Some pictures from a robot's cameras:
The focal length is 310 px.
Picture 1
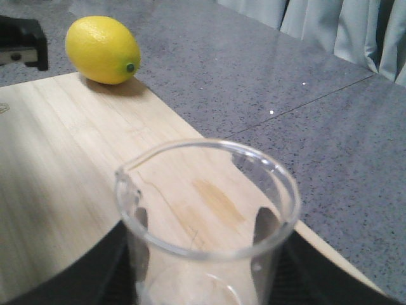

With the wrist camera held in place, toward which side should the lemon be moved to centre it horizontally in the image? right
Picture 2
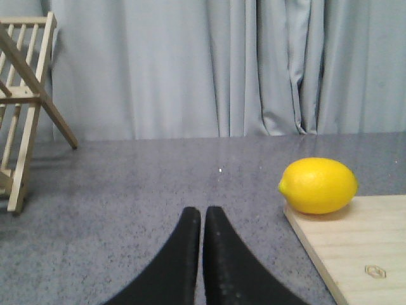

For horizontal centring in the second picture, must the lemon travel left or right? left
